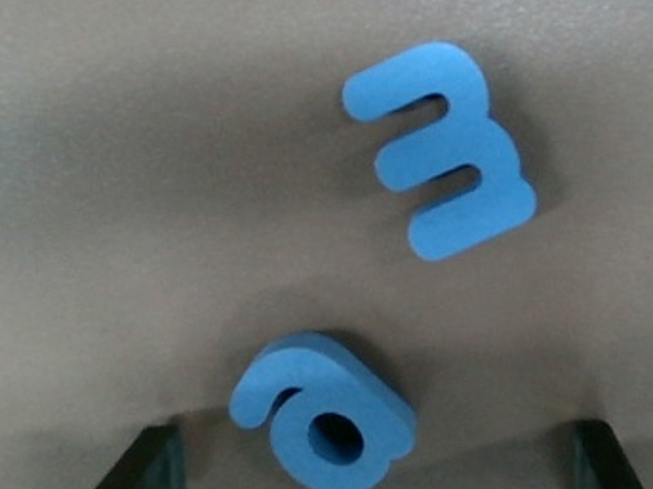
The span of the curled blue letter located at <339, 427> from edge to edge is 1.3in.
